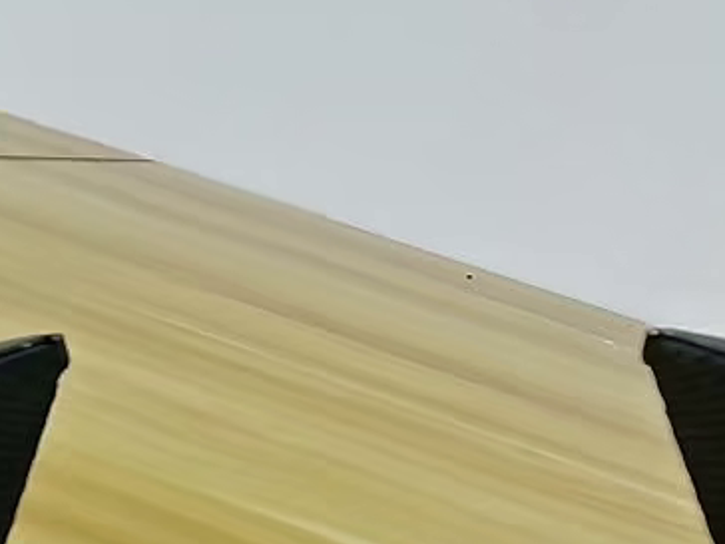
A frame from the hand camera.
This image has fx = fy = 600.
Input: What's the depth to the point at x=176, y=26?
(A) 544 mm (B) 158 mm (C) 1009 mm (D) 293 mm
Output: A
Input: Which of these two is further from the camera: the point at x=720, y=375, the point at x=544, y=16?
(A) the point at x=544, y=16 (B) the point at x=720, y=375
Output: A
Input: Tell me how far into the scene the point at x=435, y=170 sits, measured from the camera.
(A) 1247 mm (B) 563 mm (C) 378 mm (D) 838 mm
Output: B
